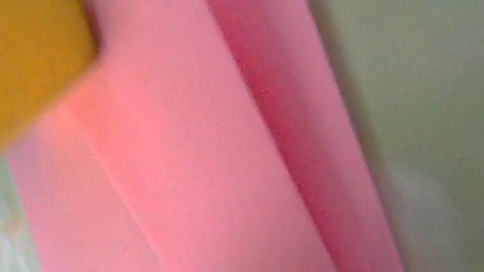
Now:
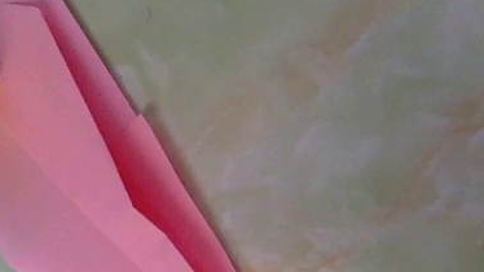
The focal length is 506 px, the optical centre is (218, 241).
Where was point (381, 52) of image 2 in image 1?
out of view
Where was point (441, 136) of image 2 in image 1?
out of view
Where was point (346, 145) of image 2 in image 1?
out of view
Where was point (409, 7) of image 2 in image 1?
out of view
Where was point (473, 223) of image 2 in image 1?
out of view
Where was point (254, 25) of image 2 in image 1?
out of view
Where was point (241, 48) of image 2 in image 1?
out of view
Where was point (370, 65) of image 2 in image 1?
out of view
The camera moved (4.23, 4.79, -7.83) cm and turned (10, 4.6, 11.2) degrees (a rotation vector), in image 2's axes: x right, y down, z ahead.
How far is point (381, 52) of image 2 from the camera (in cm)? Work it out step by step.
Same point in image 1: out of view, so can't triangulate
Depth by eye: about 9.8 cm
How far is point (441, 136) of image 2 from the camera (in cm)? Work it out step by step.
Same point in image 1: out of view, so can't triangulate
Depth by eye: about 9.6 cm
